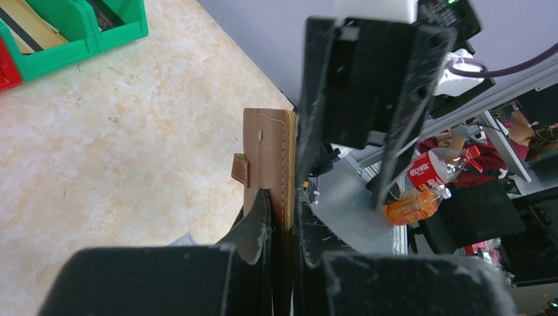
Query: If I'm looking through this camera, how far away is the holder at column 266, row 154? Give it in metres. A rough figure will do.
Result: Close to 0.13 m.
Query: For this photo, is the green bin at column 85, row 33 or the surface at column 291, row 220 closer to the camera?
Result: The surface at column 291, row 220, it seems.
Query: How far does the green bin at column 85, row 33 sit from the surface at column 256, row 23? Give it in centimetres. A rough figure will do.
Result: Estimated: 49 cm.
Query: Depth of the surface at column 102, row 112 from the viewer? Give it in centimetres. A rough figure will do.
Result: The camera is 44 cm from the surface at column 102, row 112.
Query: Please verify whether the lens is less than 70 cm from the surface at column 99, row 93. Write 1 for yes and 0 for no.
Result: 1
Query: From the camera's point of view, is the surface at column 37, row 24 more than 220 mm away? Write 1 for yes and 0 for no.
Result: 1
